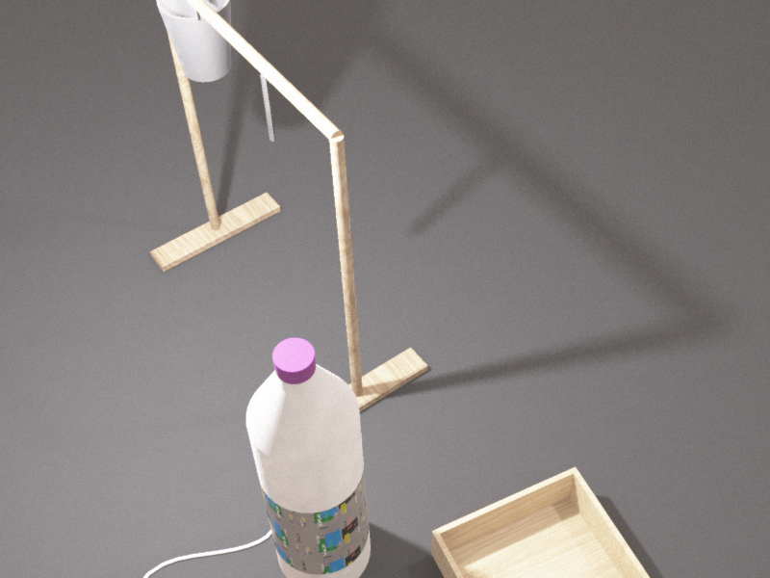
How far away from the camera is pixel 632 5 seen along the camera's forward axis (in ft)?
5.03

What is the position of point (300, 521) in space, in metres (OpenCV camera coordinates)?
(-0.069, 0.190, 0.872)

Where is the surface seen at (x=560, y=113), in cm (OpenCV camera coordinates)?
(22.9, -22.9, 139.0)

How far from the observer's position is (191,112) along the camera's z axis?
3.661 ft

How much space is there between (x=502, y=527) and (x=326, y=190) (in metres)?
0.49

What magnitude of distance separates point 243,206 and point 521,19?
520mm

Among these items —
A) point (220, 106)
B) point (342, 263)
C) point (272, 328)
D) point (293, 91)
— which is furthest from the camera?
point (220, 106)

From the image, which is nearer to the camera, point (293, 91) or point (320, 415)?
point (320, 415)

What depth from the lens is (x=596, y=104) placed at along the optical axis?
4.589ft

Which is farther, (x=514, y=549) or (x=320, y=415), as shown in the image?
(x=514, y=549)

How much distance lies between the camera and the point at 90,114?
1.41 meters

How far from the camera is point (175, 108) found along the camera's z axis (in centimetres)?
141.6

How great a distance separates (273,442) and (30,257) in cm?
58.4

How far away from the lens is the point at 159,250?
4.062 ft

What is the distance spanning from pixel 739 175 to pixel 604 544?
545mm

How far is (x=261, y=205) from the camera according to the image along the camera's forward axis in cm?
128.1

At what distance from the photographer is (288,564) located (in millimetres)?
956

